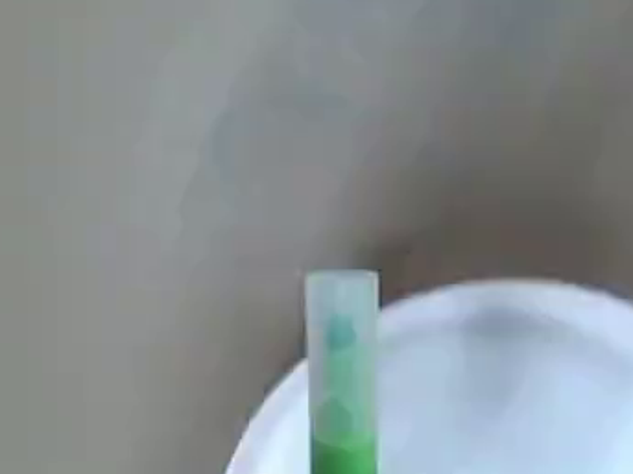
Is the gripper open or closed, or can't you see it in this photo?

Can't see the gripper

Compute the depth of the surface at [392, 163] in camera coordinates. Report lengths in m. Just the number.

0.228

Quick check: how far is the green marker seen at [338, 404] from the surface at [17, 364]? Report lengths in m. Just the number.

0.154

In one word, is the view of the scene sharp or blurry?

Blurry

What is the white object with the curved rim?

It looks like a round white plate or shallow dish.

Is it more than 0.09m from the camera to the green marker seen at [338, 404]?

Yep

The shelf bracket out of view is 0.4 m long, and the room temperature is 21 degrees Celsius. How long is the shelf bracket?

The shelf bracket is 0.4 m long.

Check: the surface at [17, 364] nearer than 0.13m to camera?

Nope

